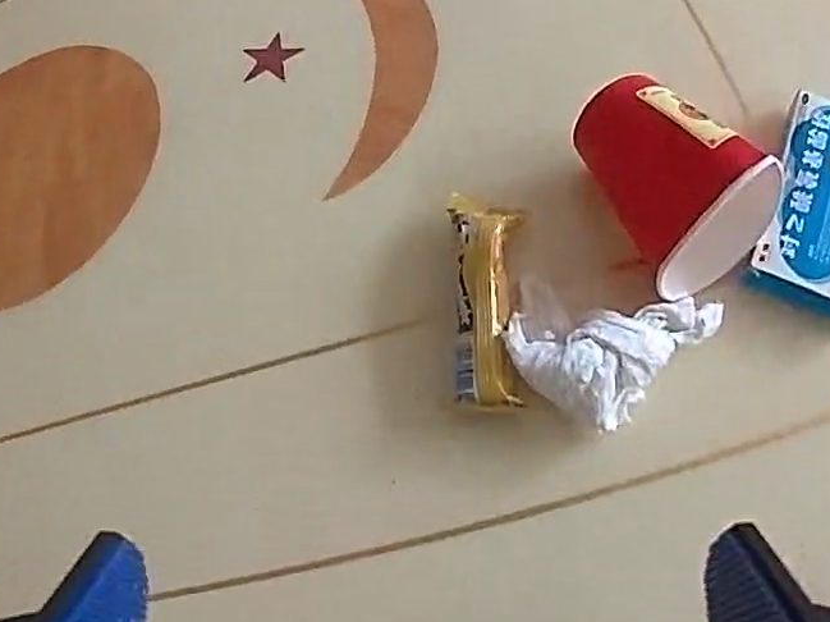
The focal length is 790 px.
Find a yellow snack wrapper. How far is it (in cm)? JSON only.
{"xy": [485, 303], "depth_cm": 34.2}
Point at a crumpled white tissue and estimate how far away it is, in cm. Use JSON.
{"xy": [606, 355], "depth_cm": 32.3}
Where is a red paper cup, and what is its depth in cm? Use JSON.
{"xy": [670, 182], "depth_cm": 31.7}
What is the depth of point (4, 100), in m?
0.473
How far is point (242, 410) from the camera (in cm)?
37.5
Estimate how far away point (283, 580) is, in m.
0.346
